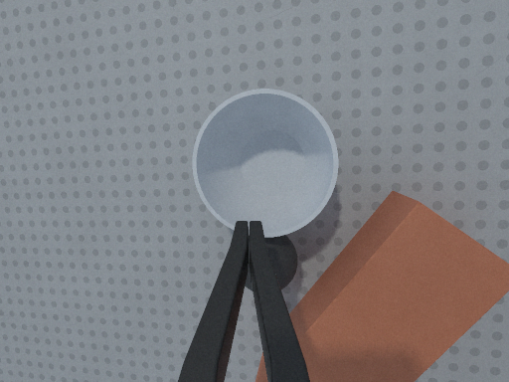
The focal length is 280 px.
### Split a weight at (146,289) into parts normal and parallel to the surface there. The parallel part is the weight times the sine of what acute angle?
0 deg.

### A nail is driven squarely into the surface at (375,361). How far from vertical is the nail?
0 deg.

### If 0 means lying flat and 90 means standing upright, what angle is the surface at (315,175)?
59 deg.

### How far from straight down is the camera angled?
13 deg.

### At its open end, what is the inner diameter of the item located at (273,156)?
78 mm.

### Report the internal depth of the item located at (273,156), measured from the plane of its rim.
42 mm.

